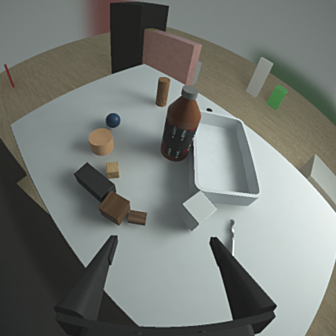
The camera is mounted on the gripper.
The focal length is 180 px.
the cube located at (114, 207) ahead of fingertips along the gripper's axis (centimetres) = 13.2
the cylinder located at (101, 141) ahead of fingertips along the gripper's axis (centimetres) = 24.8
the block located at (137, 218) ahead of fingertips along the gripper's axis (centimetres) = 14.4
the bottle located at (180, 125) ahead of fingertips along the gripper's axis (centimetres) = 19.9
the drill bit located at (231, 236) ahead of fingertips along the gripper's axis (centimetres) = 13.5
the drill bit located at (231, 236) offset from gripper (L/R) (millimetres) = right 143
